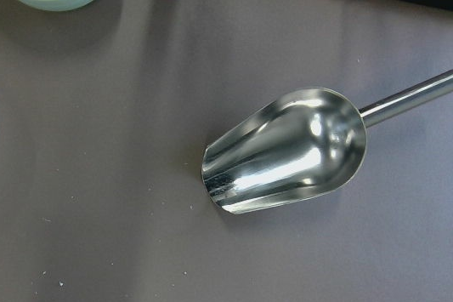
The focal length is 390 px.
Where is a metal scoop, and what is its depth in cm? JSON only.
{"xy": [298, 148], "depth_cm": 36.0}
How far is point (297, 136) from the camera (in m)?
0.359
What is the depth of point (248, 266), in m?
0.375
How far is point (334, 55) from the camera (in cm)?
39.5
